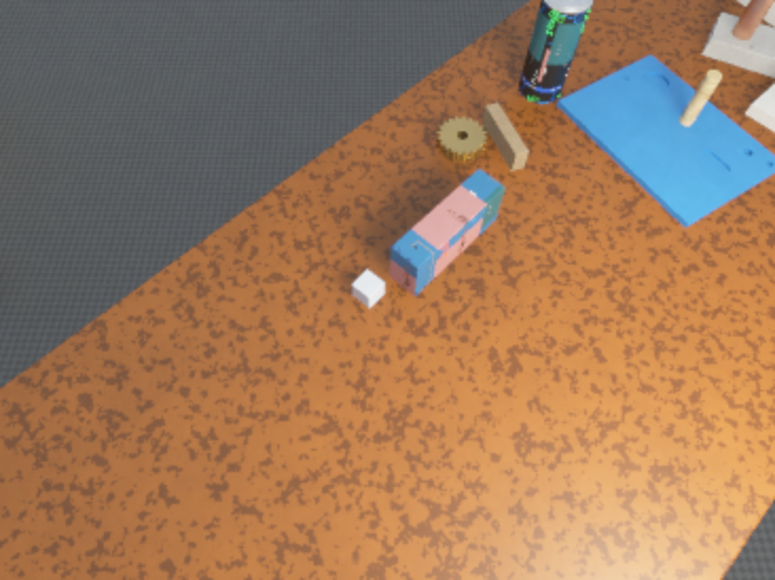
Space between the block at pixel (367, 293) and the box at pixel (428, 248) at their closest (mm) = 18 mm
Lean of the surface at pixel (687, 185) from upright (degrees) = 90°
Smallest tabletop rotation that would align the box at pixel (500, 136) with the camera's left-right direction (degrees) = 70°
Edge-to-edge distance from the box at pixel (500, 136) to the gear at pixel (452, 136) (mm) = 9 mm
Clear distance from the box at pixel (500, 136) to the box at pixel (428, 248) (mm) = 65 mm
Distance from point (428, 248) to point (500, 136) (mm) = 202 mm
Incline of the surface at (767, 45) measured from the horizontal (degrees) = 2°
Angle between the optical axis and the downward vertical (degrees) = 28°
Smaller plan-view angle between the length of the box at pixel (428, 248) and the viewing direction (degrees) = 42°
